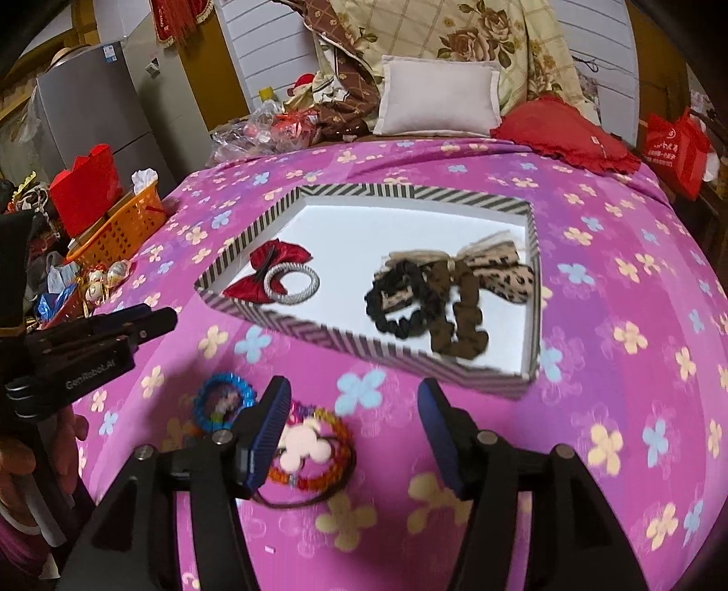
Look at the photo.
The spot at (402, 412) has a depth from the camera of 17.8 cm.
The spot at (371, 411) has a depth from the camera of 18.3 cm.
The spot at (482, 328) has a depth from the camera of 20.5 cm.
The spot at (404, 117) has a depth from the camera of 70.0 cm.
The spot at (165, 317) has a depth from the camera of 17.0 cm.
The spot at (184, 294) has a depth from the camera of 33.7 cm.
